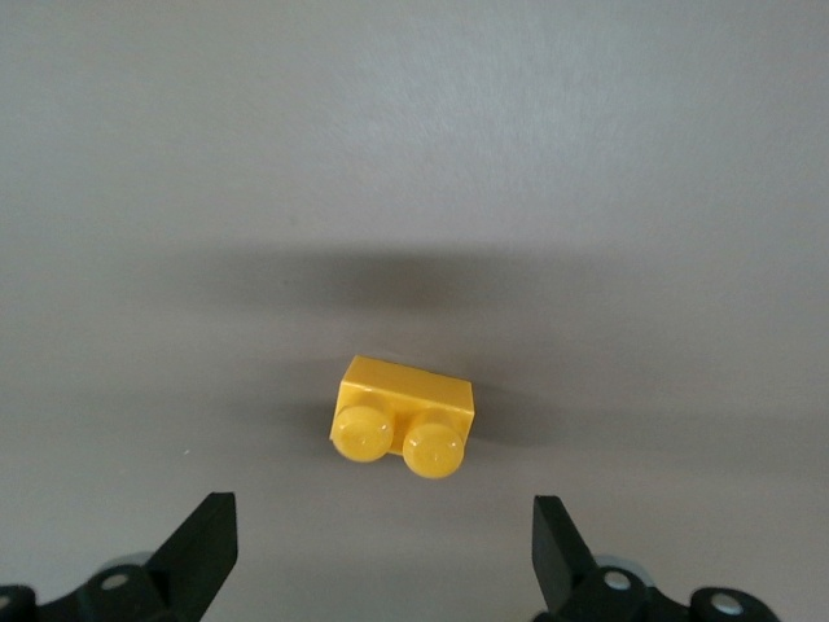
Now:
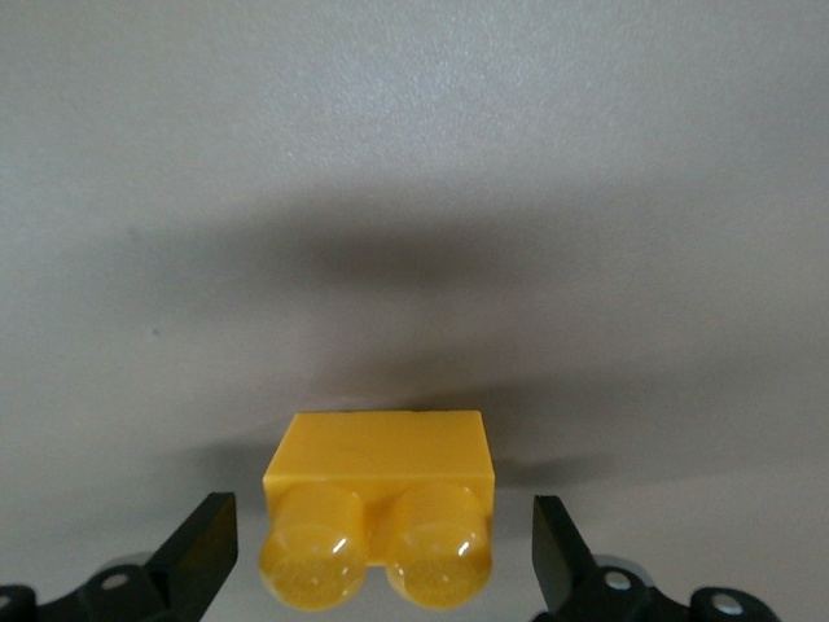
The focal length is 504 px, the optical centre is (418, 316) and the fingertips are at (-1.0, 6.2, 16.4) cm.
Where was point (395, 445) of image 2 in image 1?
[417, 385]
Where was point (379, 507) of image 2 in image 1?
[402, 415]
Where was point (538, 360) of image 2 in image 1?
[515, 356]
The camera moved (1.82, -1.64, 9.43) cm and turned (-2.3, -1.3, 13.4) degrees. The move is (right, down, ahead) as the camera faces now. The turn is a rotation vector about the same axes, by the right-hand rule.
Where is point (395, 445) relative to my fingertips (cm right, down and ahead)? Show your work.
In image 1: (417, 385)
Lens distortion: small
With the camera's turn undone = (417, 385) rotated by (2.3, 1.3, -13.4) degrees = (442, 362)
Disparity in y = 362 - 445 = -83 px
Pixels from centre = 362 - 316 = 46 px
Depth = (focal length * move down - pixels from centre * move ahead) / disparity = (504 * (-1.64) - 46 * 9.43) / (-83) = (-826.56 - 433.78) / (-83) = -1260.34 / (-83) = 15.2 cm
Right of the camera = (x - centre x) * depth / focal length = (395 - 418) * 15.2 / 504 = -0.7 cm
Down from the camera = (y - centre y) * depth / focal length = (445 - 316) * 15.2 / 504 = 3.9 cm
From the fingertips = (right, down, depth) - fingertips = (-0.7, 3.9, 15.2) - (-1.0, 6.2, 16.4) = (0.3, -2.3, -1.2) cm
Between the fingers? no
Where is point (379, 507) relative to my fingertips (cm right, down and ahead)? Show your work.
In image 1: (402, 415)
Lens distortion: small
With the camera's turn undone = (402, 415) rotated by (2.3, 1.3, -13.4) degrees = (434, 394)
Disparity in y = 394 - 507 = -113 px
Pixels from centre = 394 - 316 = 78 px
Depth = (focal length * move down - pixels from centre * move ahead) / disparity = (504 * (-1.64) - 78 * 9.43) / (-113) = (-826.56 - 735.54) / (-113) = -1562.1 / (-113) = 13.8 cm
Right of the camera = (x - centre x) * depth / focal length = (379 - 418) * 13.8 / 504 = -1.1 cm
Down from the camera = (y - centre y) * depth / focal length = (507 - 316) * 13.8 / 504 = 5.2 cm
From the fingertips = (right, down, depth) - fingertips = (-1.1, 5.2, 13.8) - (-1.0, 6.2, 16.4) = (-0.1, -1.0, -2.6) cm
Between the fingers? maybe
